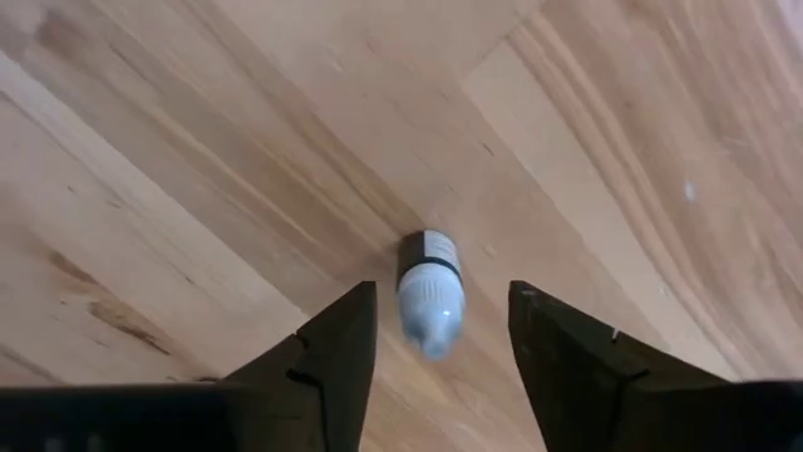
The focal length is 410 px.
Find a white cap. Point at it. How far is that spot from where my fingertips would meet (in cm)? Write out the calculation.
Where the fingertips would meet: at (446, 297), depth ≈ 10.9 cm
White cap: at (430, 288), depth ≈ 10.2 cm
Ahead = object depth − fingertip depth = 10.2 − 10.9 = -0.7 cm
Right of the fingertips ≈ -0.5 cm
Down from the fingertips ≈ -0.4 cm
Straight-line distance = √(ahead² + right² + down²) = √((-0.7)² + (-0.5)² + (-0.4)²) = 0.9 cm
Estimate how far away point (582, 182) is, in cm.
12.9
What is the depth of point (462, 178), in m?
0.13
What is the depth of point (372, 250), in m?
0.14
